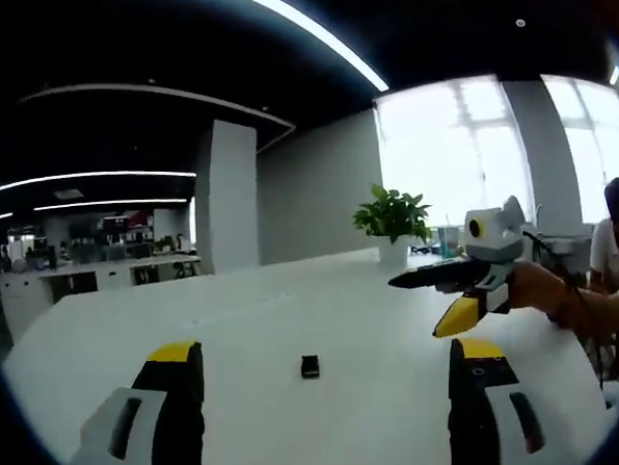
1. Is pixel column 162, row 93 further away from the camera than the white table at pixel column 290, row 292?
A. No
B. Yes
B. Yes
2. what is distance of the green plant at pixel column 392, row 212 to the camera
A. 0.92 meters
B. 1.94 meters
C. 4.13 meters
A. 0.92 meters
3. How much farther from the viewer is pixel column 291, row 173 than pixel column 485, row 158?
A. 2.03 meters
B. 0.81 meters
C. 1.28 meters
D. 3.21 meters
A. 2.03 meters
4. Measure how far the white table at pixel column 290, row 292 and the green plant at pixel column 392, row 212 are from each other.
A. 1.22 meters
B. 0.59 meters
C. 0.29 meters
B. 0.59 meters
